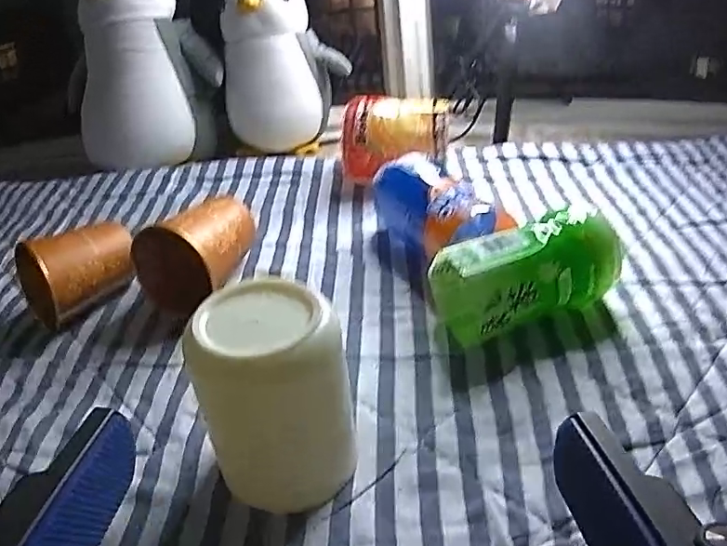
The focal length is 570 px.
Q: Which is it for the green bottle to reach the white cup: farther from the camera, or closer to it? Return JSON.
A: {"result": "closer"}
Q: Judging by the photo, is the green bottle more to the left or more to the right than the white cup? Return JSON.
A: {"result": "right"}
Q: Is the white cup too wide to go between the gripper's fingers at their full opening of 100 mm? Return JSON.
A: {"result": false}
